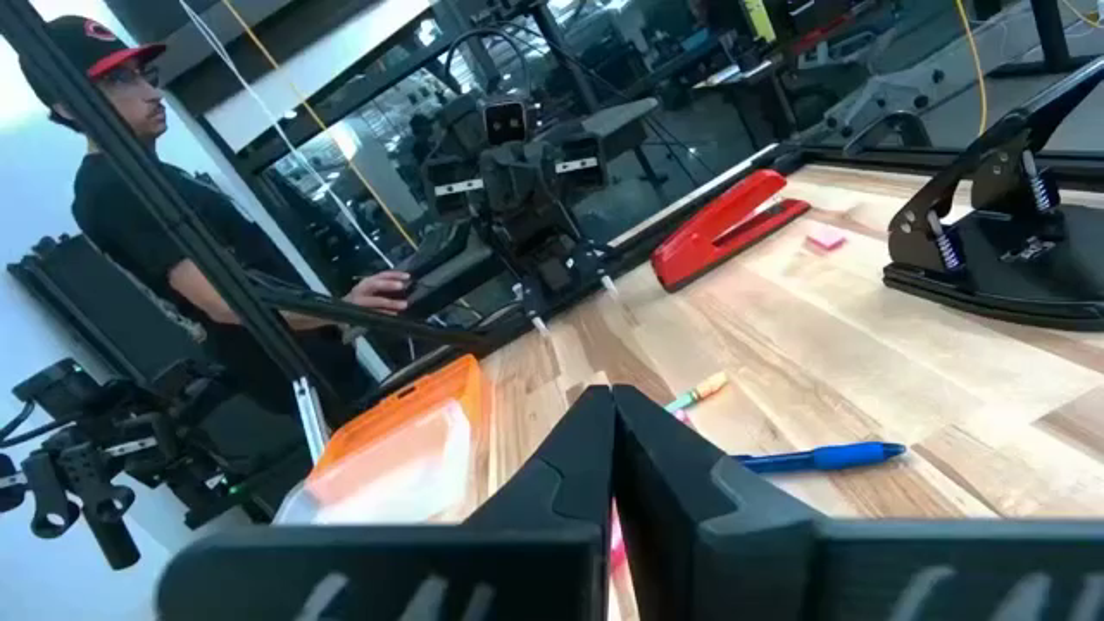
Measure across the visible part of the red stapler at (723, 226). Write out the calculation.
Physical size ≈ 6.2 cm
Edge pixels: (709, 203), (739, 251)
Size in pixels = √((739 − 709)² + (251 − 203)²) = 57 px
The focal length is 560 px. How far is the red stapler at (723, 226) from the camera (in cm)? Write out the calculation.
Depth = focal length × physical size ÷ size in pixels = 560 × 6.2 ÷ 57 = 60.9 cm
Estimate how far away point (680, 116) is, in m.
3.541
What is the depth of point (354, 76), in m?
3.430
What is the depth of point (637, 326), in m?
0.585
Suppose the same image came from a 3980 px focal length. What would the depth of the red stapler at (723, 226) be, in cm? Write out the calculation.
Depth = focal length × physical size ÷ size in pixels = 3980 × 6.2 ÷ 57 = 432.9 cm
